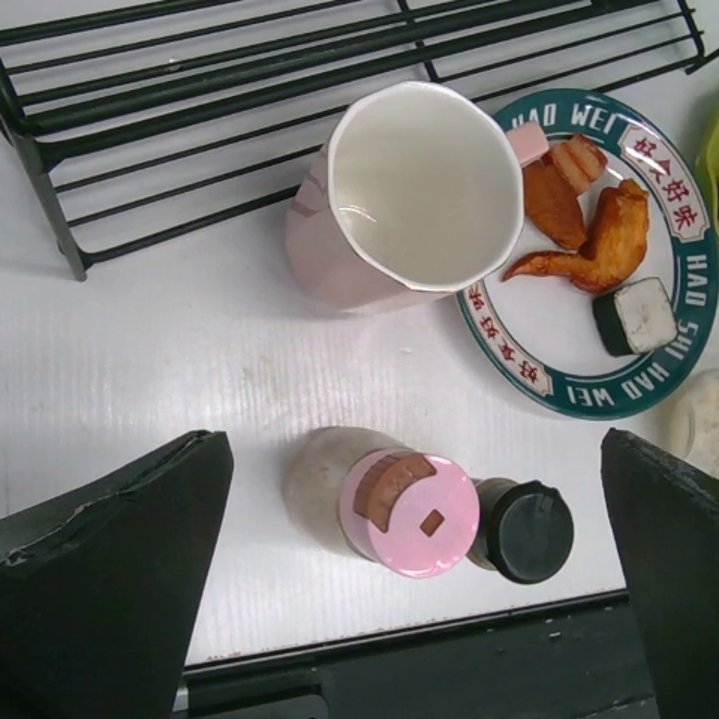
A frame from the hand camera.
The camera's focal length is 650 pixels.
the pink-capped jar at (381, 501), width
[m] Roughly 0.045 m.
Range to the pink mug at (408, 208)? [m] Approximately 0.317 m.
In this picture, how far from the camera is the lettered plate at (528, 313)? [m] It's roughly 0.387 m from the lens.
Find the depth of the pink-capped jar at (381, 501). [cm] Looks like 24.0 cm.
